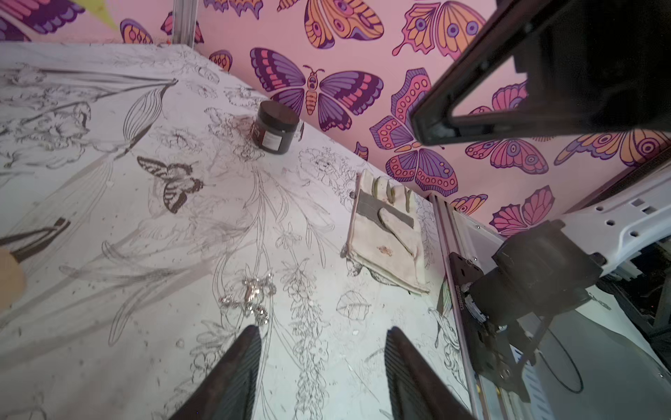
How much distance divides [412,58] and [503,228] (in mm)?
471

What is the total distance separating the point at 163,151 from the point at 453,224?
22.81 inches

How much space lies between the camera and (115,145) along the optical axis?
280 millimetres

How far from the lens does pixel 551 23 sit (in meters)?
0.087

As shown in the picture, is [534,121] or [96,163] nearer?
[534,121]

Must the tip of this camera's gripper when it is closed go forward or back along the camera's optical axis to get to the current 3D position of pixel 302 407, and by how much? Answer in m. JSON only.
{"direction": "forward", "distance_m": 0.094}

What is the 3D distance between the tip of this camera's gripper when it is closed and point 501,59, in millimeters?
126

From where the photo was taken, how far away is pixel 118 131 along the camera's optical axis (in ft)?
0.973

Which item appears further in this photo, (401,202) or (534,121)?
(401,202)

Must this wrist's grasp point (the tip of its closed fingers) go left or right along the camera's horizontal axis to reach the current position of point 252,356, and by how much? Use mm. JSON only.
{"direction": "left", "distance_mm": 24}

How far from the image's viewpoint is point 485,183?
0.578 meters

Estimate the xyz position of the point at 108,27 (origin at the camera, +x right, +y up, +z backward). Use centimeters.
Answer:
(-41.0, 31.7, -44.5)

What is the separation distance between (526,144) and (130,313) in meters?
0.710

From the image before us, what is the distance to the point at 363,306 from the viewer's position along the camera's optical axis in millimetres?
283

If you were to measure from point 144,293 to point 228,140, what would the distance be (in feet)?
0.841

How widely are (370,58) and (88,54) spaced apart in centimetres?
50.1

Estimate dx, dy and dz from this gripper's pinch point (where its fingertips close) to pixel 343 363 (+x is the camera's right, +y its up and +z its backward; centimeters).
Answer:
(1.8, -9.2, -13.2)

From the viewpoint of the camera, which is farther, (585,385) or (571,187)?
(571,187)

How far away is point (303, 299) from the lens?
10.04 inches

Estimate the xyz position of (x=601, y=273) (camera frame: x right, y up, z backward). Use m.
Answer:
(0.291, -0.066, -0.246)

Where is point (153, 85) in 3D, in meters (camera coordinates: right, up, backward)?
(-0.288, 0.191, -0.396)

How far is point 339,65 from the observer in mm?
535

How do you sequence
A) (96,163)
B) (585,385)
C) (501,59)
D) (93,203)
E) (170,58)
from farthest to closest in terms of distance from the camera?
1. (170,58)
2. (585,385)
3. (96,163)
4. (93,203)
5. (501,59)

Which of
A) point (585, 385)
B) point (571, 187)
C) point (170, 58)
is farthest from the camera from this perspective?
point (571, 187)

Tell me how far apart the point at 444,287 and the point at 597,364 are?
1.054 feet

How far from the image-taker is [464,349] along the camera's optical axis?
309mm

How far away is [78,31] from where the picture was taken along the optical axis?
0.407 meters
